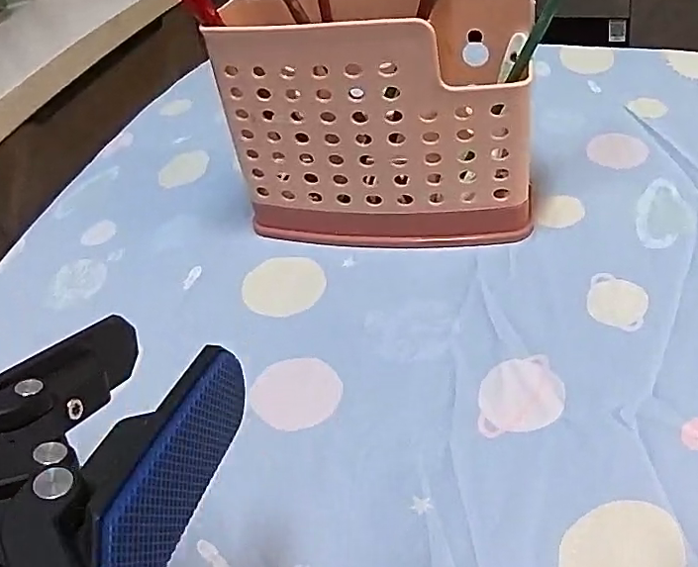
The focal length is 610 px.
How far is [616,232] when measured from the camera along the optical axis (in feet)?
1.155

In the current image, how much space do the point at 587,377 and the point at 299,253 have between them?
195 millimetres

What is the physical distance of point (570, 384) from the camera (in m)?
0.283

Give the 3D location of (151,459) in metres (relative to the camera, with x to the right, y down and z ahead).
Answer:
(-0.032, 0.028, 0.092)

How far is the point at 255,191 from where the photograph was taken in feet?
1.297

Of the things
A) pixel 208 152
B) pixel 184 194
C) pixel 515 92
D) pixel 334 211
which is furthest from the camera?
pixel 208 152

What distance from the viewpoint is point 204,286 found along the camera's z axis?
1.265 feet

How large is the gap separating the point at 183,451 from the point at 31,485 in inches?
1.13

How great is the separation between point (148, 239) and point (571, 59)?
40.5 cm

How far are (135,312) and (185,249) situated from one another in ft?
0.201

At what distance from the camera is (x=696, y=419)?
250 millimetres

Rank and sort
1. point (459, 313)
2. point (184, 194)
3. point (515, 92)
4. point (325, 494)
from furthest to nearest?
1. point (184, 194)
2. point (459, 313)
3. point (515, 92)
4. point (325, 494)

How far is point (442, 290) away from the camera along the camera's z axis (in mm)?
348

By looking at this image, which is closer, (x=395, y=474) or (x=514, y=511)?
(x=514, y=511)

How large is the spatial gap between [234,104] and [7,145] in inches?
16.39

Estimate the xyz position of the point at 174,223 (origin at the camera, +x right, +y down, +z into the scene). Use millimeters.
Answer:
(-130, -40, 441)

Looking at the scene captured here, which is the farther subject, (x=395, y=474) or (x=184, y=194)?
(x=184, y=194)

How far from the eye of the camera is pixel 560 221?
369 millimetres

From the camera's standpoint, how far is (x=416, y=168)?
34.4 centimetres

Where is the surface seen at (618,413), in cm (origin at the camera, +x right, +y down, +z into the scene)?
(12.2, 6.4, 26.4)

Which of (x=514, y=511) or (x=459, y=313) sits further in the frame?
(x=459, y=313)

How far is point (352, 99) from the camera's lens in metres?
0.322

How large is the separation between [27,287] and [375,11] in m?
0.317
